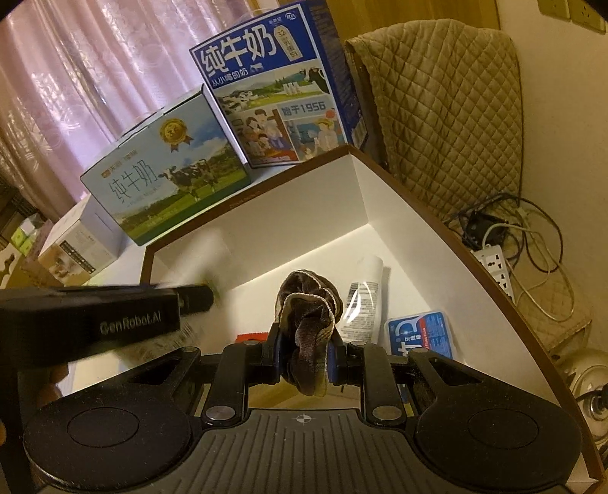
Identify the one closer to the camera: the blue-and-white packet at (422,336) or the dark brown velvet scrunchie at (306,323). The dark brown velvet scrunchie.
How distant is the white tube at (363,304) from the dark brown velvet scrunchie at (306,323), in cm? A rough figure will do. Don't use digits. Fifteen centimetres.
between point (429,231) and the white tube at (363,304) which is further from camera The white tube at (363,304).
